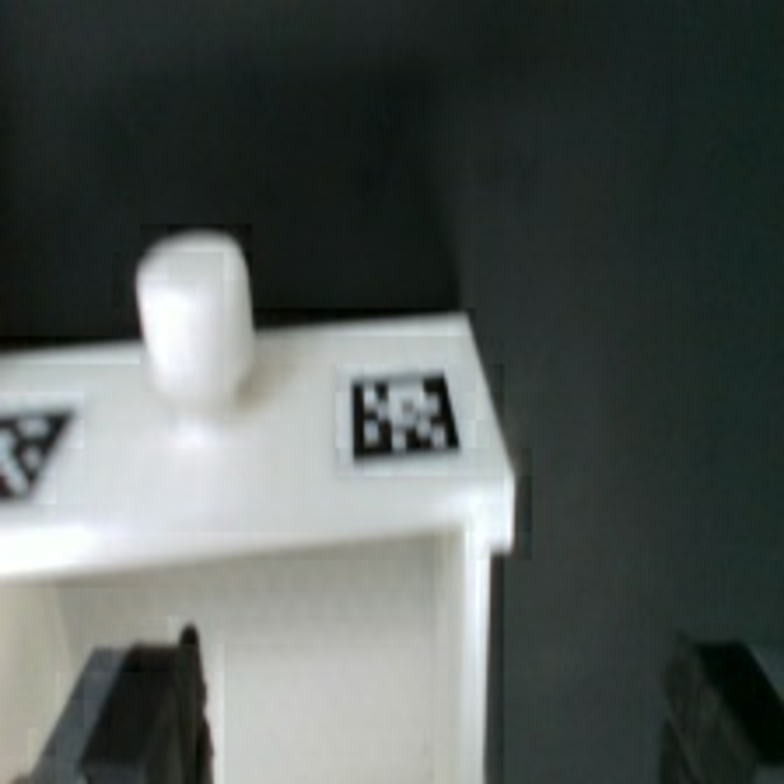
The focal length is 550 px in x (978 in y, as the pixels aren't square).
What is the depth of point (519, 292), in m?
0.131
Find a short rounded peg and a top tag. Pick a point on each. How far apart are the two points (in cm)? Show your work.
Short rounded peg: pixel (194, 316), depth ≈ 9.2 cm
Top tag: pixel (411, 414), depth ≈ 10.5 cm
Offset in the image plane ≈ 3.8 cm
Depth offset = 10.5 − 9.2 = 1.3 cm
Straight-line distance = √(offset in the image plane² + depth offset²) = √(3.8² + 1.3²) = 4.0 cm
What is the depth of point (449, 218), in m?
0.126
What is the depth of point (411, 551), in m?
0.147
